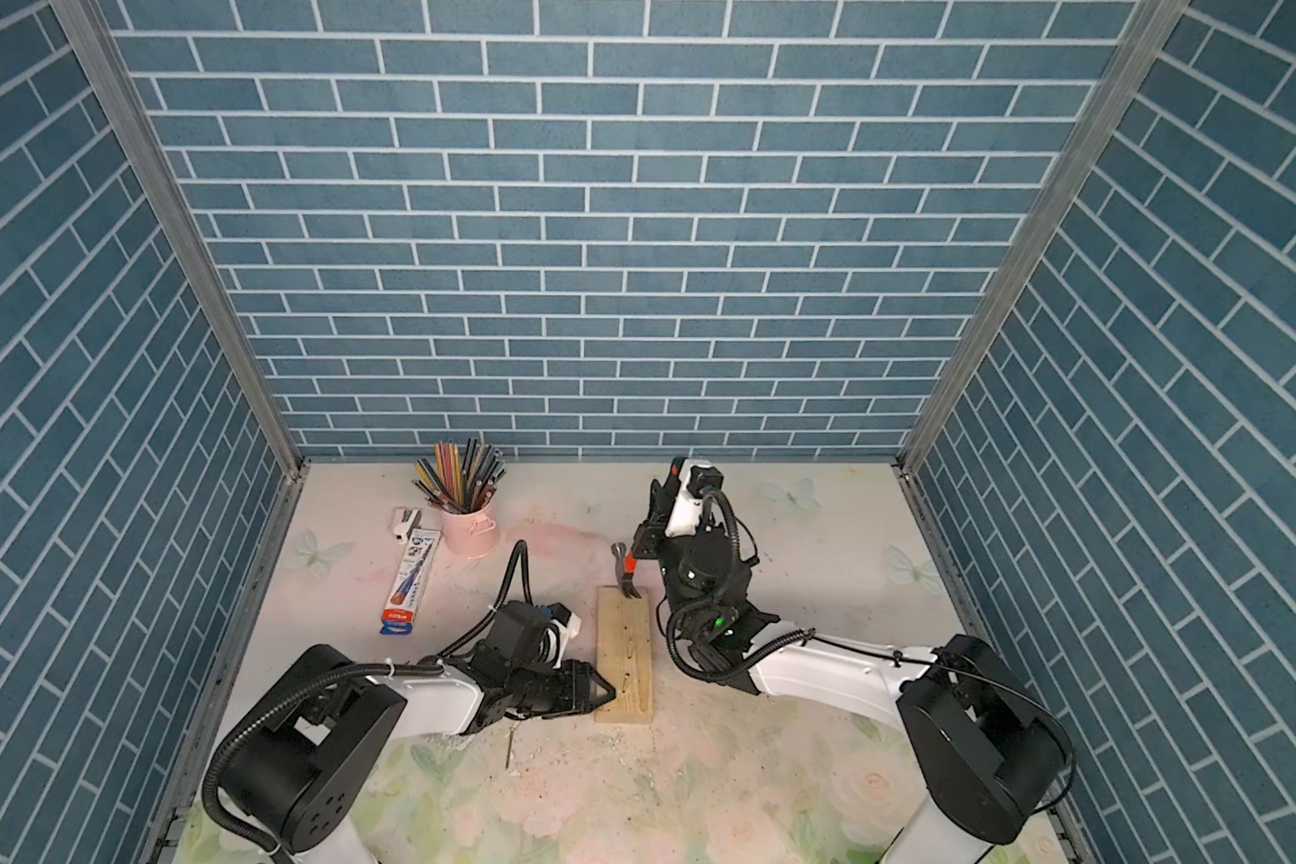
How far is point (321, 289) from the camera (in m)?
0.998
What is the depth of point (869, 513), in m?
1.173
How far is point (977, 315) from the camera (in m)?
1.034
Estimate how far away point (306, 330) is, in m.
1.049
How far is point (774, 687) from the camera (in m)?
0.630
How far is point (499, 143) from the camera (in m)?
0.839
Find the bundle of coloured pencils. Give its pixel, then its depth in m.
(453, 478), 1.044 m
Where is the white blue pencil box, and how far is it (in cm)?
(400, 608), 100.9 cm
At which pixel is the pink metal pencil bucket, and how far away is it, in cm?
(468, 536), 103.2 cm
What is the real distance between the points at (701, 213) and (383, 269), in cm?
47.2
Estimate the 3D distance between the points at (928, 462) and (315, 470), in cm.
116.7
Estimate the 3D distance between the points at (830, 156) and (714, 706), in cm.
75.7
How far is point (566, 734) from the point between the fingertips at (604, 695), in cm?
7.5
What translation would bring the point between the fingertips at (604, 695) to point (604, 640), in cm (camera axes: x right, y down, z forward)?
0.2, -6.8, 5.1
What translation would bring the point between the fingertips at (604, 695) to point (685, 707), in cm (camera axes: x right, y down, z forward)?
11.7, 2.3, 2.6
